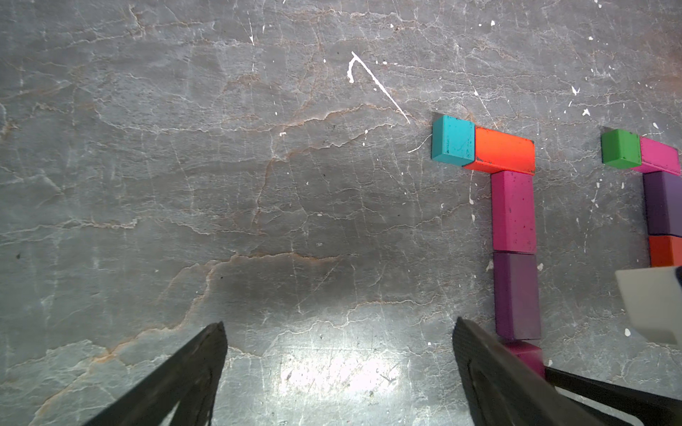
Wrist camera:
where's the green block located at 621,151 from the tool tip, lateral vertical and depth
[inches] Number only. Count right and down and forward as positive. [11, -1, 7]
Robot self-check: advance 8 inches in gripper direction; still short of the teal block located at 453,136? No.
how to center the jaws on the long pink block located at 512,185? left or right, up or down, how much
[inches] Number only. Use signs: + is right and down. [6, -1]
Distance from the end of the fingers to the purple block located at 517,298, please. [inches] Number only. 6
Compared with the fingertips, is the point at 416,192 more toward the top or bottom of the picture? Top.
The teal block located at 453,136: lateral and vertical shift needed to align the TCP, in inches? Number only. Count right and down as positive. [3, -2]
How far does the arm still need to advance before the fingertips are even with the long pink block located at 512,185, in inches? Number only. 5
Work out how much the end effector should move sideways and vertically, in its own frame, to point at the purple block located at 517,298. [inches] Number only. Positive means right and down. [5, 2]
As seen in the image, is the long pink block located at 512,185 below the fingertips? No.
